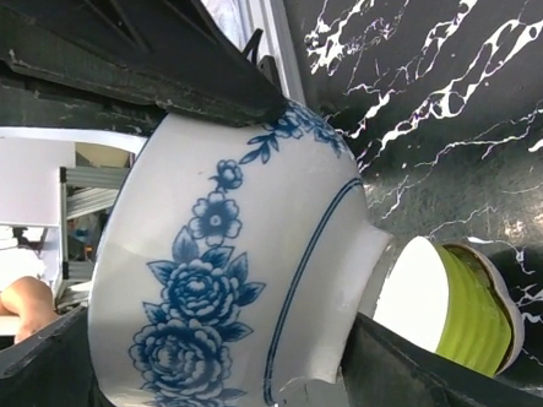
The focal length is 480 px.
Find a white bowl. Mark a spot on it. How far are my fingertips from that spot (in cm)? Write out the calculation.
Where the fingertips would meet: at (213, 319), depth ≈ 14.9 cm
White bowl: at (240, 251), depth ≈ 11.1 cm
Ahead = object depth - fingertip depth = 11.1 - 14.9 = -3.8 cm
Right of the fingertips ≈ 0.7 cm
Down from the fingertips ≈ -2.0 cm
Total distance = sqrt(ahead^2 + right^2 + down^2) = sqrt((-3.8)^2 + 0.7^2 + (-2.0)^2) = 4.4 cm
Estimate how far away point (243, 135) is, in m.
0.117
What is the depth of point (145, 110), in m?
0.122
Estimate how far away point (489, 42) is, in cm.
32.1
